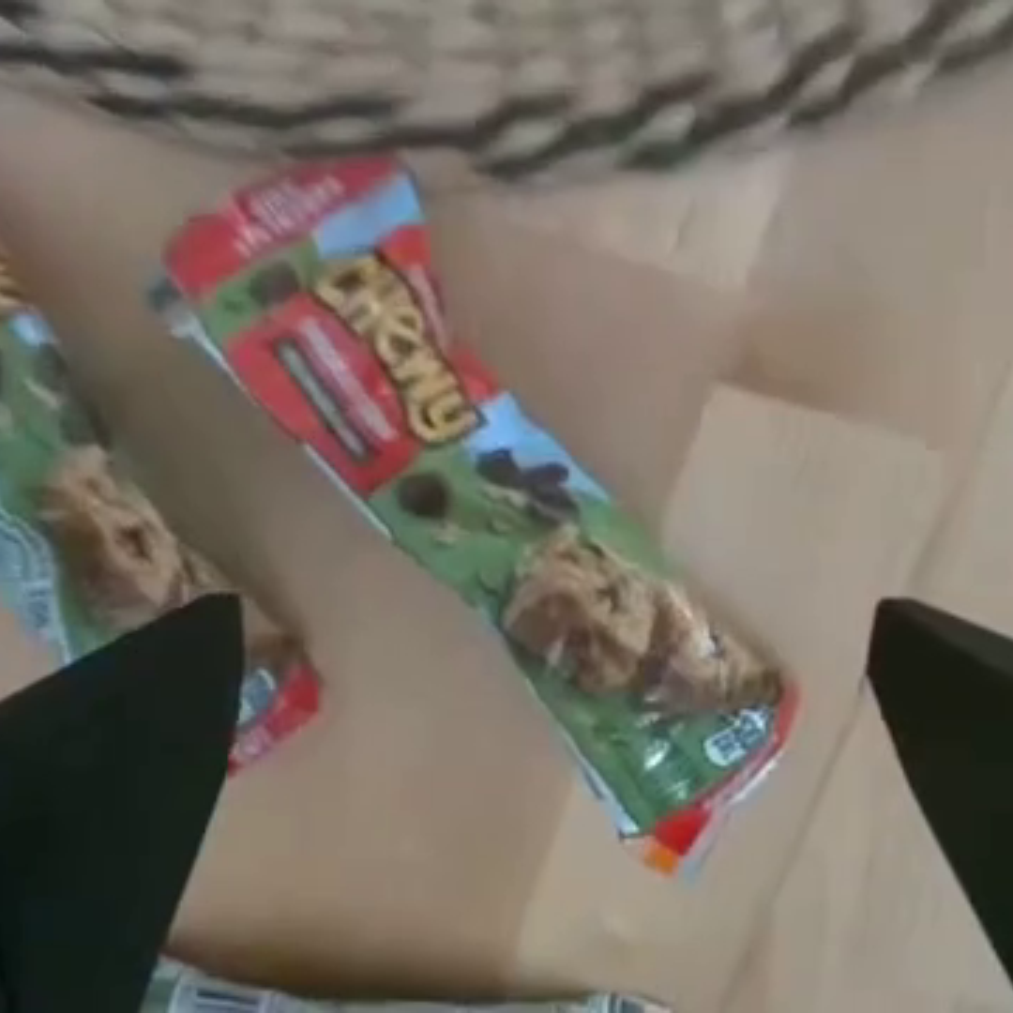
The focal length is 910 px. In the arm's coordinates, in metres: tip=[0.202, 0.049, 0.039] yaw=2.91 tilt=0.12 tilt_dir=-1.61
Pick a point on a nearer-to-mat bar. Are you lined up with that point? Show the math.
Nearer-to-mat bar: pixel (491, 493)
Where the gripper would land: (549, 580)
Error right in the picture ≈ -0.008 m
Error up in the picture ≈ 0.013 m
Picture right, in the arm's axes = (cos(yaw), sin(yaw)) = (cos(2.91), sin(2.91)) = (-0.973, 0.230)
Picture up, in the arm's axes = (-sin(yaw), cos(yaw)) = (-0.230, -0.973)
Move = error right × picture right + error up × picture up = -0.008 × (-0.973, 0.230) + 0.013 × (-0.230, -0.973) = (0.005, -0.014) m
Goal = tip + move = (0.202, 0.049) + (0.005, -0.014) = (0.207, 0.035) m
Length of the move = √(0.005² + (-0.014)²) = 0.015 m
Lined up (within 0.02 m)? 0.015 < 0.02, so yes
